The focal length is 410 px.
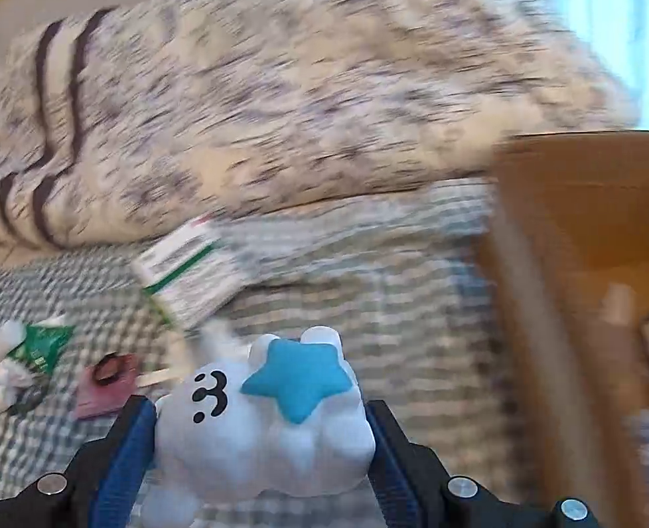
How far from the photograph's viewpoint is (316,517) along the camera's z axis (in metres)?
0.241

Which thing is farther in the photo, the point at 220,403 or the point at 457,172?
the point at 457,172

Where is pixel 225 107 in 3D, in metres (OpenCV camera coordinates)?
(-0.144, -0.241, 0.583)

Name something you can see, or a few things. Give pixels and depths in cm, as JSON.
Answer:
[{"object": "white plush toy", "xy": [258, 437], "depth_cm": 9.4}, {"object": "pink card", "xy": [105, 394], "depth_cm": 34.2}, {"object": "open cardboard box", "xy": [590, 224], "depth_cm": 30.6}, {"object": "green-and-white medicine box", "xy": [192, 277], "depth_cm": 34.7}]

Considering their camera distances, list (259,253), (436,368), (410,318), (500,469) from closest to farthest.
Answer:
(500,469), (436,368), (410,318), (259,253)

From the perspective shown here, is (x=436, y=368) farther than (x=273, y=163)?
No

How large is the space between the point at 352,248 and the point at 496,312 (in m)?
0.156

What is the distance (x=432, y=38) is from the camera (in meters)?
0.513

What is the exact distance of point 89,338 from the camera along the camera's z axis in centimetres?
40.9

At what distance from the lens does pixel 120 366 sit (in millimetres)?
365

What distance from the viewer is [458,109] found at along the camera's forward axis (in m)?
0.457

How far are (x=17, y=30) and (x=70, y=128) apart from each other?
2.684 ft

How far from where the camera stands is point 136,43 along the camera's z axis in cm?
68.0

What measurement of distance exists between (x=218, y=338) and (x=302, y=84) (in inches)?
15.74

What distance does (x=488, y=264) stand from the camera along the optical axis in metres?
0.306

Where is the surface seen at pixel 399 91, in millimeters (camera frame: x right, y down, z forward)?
(103, -223, 498)

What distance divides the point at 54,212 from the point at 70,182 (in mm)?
56

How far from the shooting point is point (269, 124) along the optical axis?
504 millimetres
